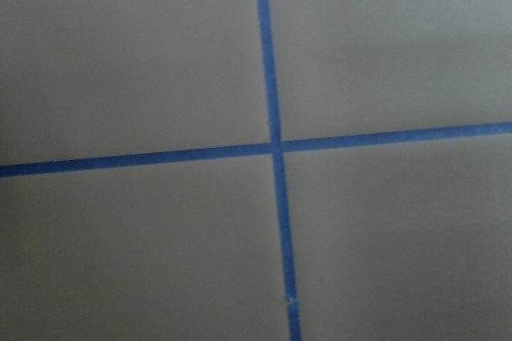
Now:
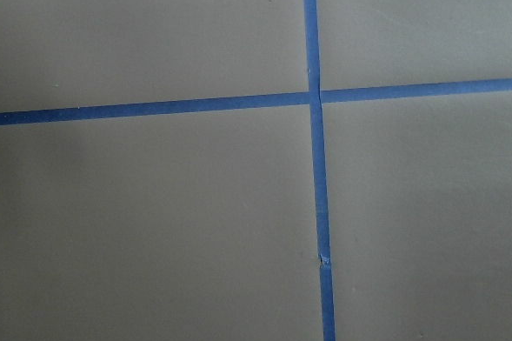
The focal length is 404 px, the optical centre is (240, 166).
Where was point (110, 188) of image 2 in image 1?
[85, 237]
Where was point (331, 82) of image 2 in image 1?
[291, 133]
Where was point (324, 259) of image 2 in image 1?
[291, 300]
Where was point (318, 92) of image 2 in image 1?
[279, 143]
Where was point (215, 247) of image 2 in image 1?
[185, 291]
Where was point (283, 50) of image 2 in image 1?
[246, 104]
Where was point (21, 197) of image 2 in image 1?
[1, 247]
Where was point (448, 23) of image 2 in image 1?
[399, 76]
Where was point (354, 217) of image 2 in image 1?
[317, 260]
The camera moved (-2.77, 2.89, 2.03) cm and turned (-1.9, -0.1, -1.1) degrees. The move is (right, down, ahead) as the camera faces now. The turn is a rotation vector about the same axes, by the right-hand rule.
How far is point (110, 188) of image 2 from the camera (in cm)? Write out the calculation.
In image 1: (85, 237)
Lens distortion: small
Without the rotation = (85, 237) rotated by (1.9, 0.1, 1.1) degrees = (85, 220)
Parallax in y = 220 - 188 = 32 px
Pixels from centre = 220 - 166 = 54 px
Depth = (focal length × move down - pixels from centre × move ahead) / parallax = (404 × 2.89 - 54 × 2.03) / 32 = (1167.56 - 109.62) / 32 = 1057.94 / 32 = 33.1 cm
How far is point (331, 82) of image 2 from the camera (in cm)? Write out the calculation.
In image 1: (291, 133)
Lens distortion: small
Without the rotation = (291, 133) rotated by (1.9, 0.1, 1.1) degrees = (293, 120)
Parallax in x = 293 - 331 = -38 px
Pixels from centre = 293 - 240 = 53 px
Depth = (focal length × move right - pixels from centre × move ahead) / parallax = (404 × (-2.77) - 53 × 2.03) / (-38) = (-1119.08 - 107.59) / (-38) = -1226.67 / (-38) = 32.3 cm
